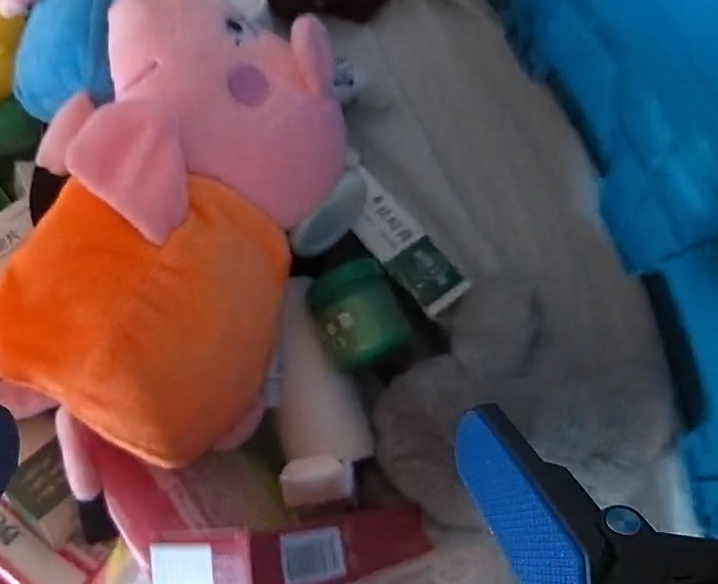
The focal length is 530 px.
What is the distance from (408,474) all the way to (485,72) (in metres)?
0.274

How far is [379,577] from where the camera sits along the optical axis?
0.246m

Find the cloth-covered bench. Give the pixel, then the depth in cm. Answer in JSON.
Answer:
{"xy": [506, 181], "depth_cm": 31.8}

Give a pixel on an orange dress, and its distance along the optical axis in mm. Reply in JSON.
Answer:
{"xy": [155, 324], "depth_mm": 162}

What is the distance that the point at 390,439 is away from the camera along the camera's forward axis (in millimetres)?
229

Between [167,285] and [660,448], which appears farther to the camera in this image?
[660,448]

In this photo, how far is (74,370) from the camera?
15.2 centimetres

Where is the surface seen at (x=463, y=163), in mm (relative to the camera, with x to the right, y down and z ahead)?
(68, -79, 324)

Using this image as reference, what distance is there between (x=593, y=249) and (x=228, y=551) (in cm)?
25.6

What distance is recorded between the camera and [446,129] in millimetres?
336

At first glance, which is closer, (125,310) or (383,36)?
(125,310)

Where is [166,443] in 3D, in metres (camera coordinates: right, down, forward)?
(-0.065, 0.055, 0.173)

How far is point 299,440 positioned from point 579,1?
225mm

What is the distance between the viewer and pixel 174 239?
0.539ft

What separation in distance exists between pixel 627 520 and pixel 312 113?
179 millimetres

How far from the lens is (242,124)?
183 millimetres

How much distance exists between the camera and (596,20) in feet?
0.577

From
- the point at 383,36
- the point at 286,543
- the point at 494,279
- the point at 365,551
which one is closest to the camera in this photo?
the point at 286,543

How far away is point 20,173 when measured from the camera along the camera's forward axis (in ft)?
0.838

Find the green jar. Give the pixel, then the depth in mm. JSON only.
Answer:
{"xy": [357, 310], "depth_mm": 238}
